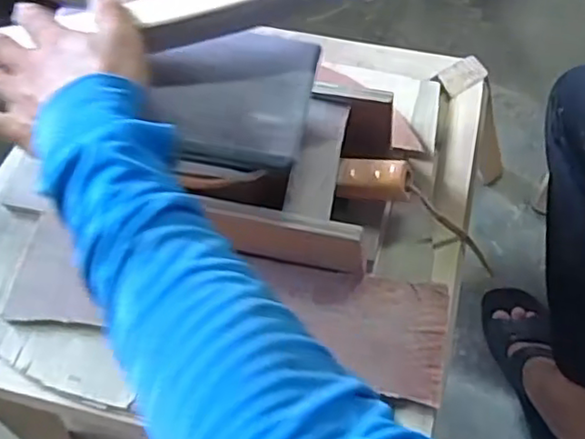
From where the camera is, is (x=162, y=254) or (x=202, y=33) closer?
(x=162, y=254)

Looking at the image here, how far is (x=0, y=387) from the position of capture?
0.637 m

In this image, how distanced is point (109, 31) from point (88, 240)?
0.489ft

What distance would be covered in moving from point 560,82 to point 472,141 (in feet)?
0.363

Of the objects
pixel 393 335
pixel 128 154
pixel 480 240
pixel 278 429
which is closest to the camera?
pixel 278 429

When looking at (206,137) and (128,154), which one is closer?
(128,154)

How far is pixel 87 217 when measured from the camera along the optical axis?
1.102 feet

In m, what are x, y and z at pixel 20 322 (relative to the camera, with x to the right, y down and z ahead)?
(-0.250, 0.089, 0.633)

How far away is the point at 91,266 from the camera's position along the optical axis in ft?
1.079

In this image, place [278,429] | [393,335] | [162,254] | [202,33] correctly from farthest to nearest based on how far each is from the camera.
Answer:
[393,335] > [202,33] > [162,254] > [278,429]

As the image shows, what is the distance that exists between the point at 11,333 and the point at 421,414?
382 millimetres

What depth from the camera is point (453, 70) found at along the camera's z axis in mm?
686

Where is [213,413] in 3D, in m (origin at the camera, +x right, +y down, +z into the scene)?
(-0.030, 0.073, 0.268)

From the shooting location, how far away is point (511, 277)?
3.171ft

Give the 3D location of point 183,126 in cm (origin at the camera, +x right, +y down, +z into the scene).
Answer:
(-7.7, -6.9, 45.5)

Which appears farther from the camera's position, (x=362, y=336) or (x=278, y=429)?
(x=362, y=336)

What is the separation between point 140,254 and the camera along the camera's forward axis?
0.312 m

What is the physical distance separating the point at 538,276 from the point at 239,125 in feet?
2.227

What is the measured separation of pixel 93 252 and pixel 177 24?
0.589 ft

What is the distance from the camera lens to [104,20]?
0.415m

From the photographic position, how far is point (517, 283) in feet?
3.161

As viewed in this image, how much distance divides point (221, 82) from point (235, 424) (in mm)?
278

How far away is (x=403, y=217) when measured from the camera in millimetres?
626
